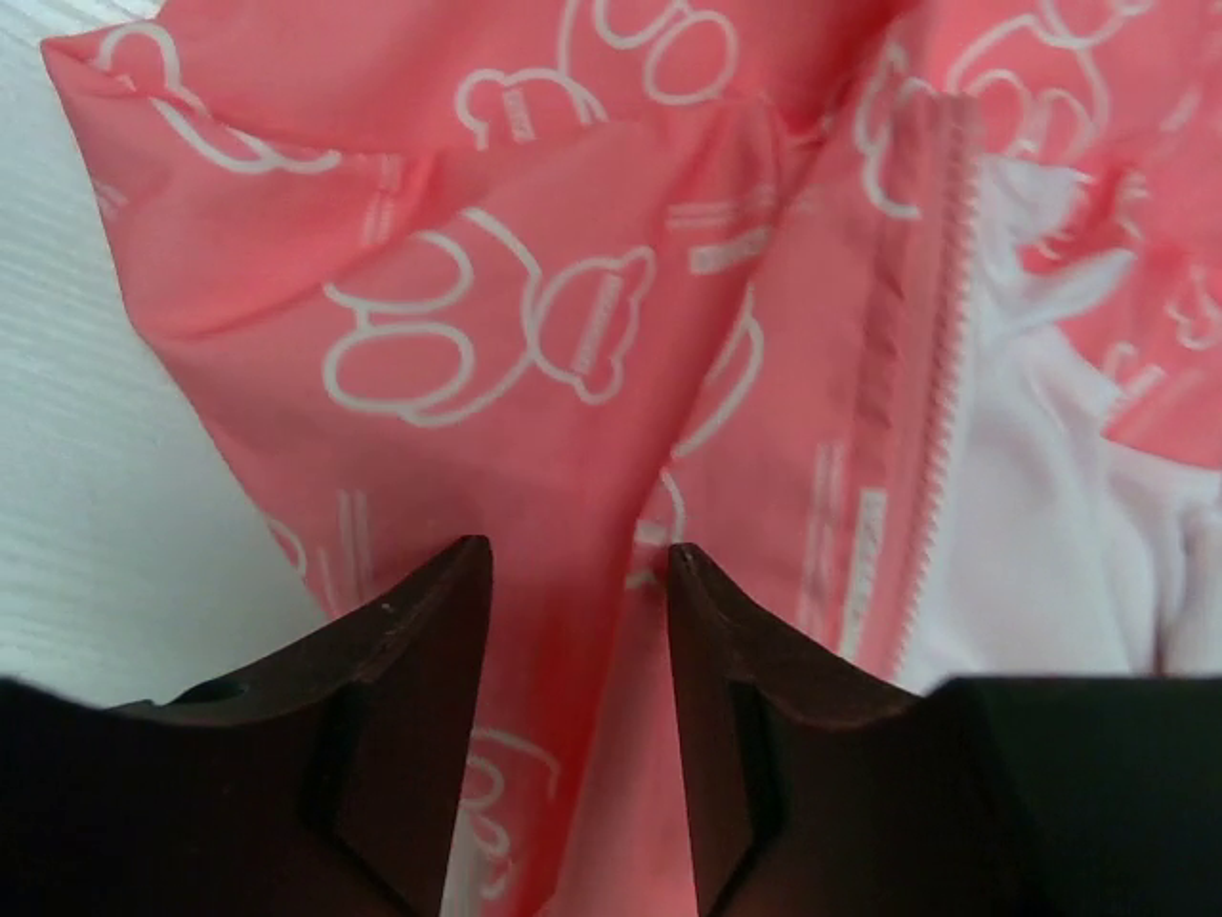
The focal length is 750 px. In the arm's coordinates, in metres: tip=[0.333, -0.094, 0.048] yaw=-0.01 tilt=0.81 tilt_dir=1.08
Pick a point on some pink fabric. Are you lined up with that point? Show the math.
Pink fabric: pixel (541, 277)
Going straight down, the gripper lands at: (572, 552)
Error right in the picture ~ -0.005 m
Error up in the picture ~ 0.054 m
Picture right, in the arm's axes = (cos(yaw), sin(yaw)) = (cos(-0.01), sin(-0.01)) = (1.000, -0.010)
Picture up, in the arm's axes = (-sin(yaw), cos(yaw)) = (0.010, 1.000)
Move = error right * picture right + error up * picture up = -0.005 * (1.000, -0.010) + 0.054 * (0.010, 1.000) = (-0.004, 0.054) m
Goal = tip + move = (0.333, -0.094) + (-0.004, 0.054) = (0.329, -0.040) m
Length of the move = sqrt((-0.004)**2 + 0.054**2) = 0.054 m
Lined up (within 0.02 m)? 0.054 >= 0.02, so no
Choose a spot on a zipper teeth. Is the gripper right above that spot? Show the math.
Zipper teeth: pixel (961, 191)
Going straight down, the gripper lands at: (572, 552)
Error right in the picture ~ 0.070 m
Error up in the picture ~ 0.071 m
Picture right, in the arm's axes = (cos(yaw), sin(yaw)) = (cos(-0.01), sin(-0.01)) = (1.000, -0.010)
Picture up, in the arm's axes = (-sin(yaw), cos(yaw)) = (0.010, 1.000)
Move = error right * picture right + error up * picture up = 0.070 * (1.000, -0.010) + 0.071 * (0.010, 1.000) = (0.071, 0.070) m
Goal = tip + move = (0.333, -0.094) + (0.071, 0.070) = (0.404, -0.024) m
Length of the move = sqrt(0.071**2 + 0.070**2) = 0.100 m
Lined up (within 0.02 m)? 0.100 >= 0.02, so no
